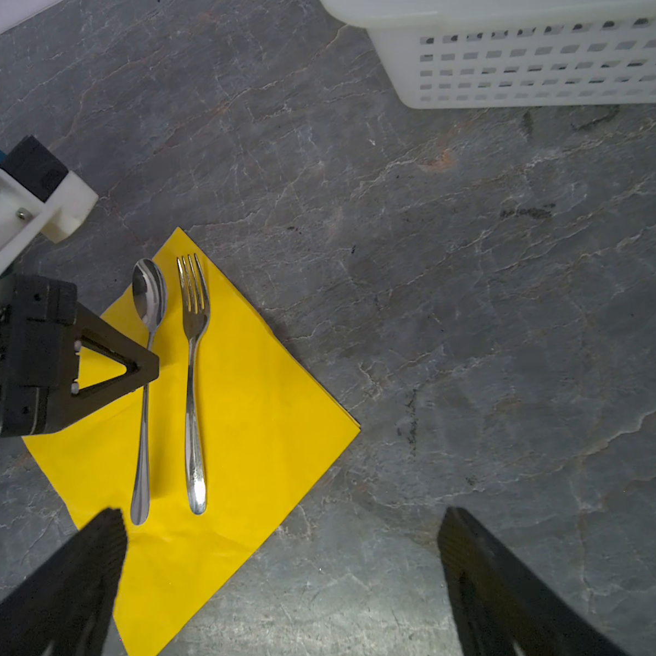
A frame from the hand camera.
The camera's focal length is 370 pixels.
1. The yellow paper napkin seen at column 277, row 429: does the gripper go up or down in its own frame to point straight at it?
In gripper coordinates, the vertical direction toward the yellow paper napkin seen at column 277, row 429 is down.
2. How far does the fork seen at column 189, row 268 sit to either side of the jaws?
0.066 m to the left to line up with the fork seen at column 189, row 268.
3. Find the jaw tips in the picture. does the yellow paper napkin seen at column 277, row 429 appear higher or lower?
The yellow paper napkin seen at column 277, row 429 is higher in the picture.
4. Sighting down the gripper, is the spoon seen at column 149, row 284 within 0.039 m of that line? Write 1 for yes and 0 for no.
0
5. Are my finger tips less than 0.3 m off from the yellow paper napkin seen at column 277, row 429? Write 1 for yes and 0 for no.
1
